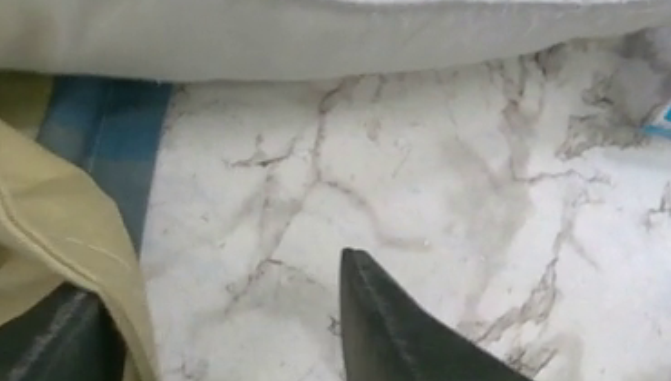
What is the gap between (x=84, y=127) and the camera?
0.26 meters

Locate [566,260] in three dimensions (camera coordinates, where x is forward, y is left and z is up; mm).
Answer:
(361, -103, -31)

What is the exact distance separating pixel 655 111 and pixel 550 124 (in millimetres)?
72

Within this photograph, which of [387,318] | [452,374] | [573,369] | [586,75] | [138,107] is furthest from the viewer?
[586,75]

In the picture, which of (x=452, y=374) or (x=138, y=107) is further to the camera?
(x=138, y=107)

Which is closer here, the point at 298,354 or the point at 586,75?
the point at 298,354

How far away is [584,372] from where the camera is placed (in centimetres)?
34.5

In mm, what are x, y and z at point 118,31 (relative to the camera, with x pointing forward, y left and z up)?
(202, 57, 42)

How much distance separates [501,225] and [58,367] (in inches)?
10.76

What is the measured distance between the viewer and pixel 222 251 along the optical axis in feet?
0.92

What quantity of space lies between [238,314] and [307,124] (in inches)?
3.31

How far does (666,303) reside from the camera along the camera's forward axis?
0.38 meters

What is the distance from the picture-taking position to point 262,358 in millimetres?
276

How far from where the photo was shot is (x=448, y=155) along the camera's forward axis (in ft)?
1.14

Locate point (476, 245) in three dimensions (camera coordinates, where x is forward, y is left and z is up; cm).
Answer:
(33.9, -5.9, -2.3)

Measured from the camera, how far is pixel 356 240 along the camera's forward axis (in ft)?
1.02

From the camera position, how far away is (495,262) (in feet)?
1.12

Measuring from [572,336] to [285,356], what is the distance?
13.7cm

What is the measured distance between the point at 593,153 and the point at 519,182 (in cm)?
5.5

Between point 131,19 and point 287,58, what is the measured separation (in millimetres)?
52

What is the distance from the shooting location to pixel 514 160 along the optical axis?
0.36 m

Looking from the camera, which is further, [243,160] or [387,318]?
[243,160]

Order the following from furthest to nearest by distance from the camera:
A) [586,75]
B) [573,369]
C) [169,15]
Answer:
[586,75]
[573,369]
[169,15]
